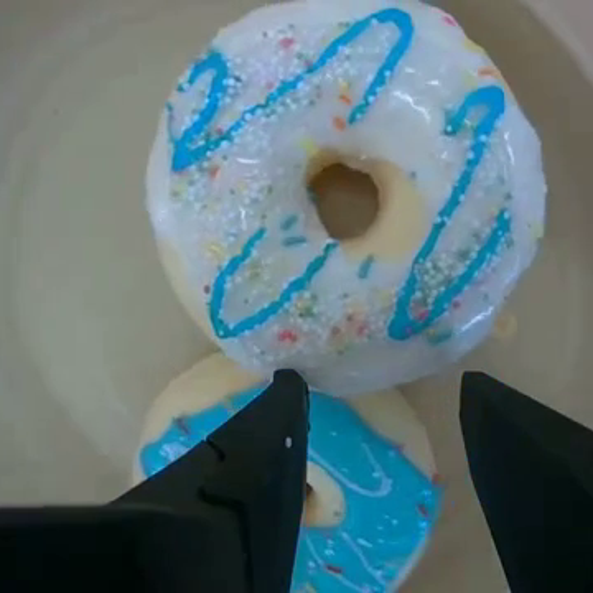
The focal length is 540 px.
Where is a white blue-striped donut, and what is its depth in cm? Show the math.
Location: (356, 79)
Edges: (149, 196), (542, 196)
Size in pixels = 542 - 149 = 393 px
Real size: about 7.4 cm
Distance = focal length * real size / size in pixels = 540 * 7.4 / 393 = 10.2 cm
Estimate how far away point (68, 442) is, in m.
0.174
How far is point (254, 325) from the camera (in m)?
0.104
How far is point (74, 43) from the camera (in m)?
0.135
